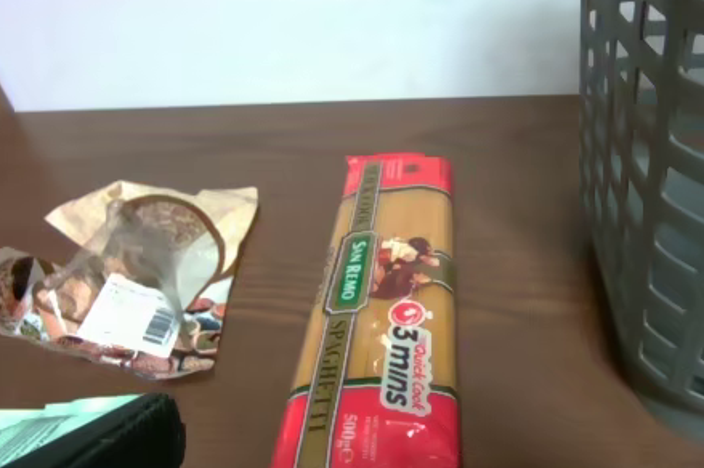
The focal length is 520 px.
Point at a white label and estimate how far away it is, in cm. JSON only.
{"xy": [130, 321], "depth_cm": 30.6}
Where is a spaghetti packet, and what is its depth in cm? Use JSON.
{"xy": [366, 462], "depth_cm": 22.5}
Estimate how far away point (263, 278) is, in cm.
37.3
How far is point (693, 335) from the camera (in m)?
0.212
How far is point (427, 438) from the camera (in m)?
0.235
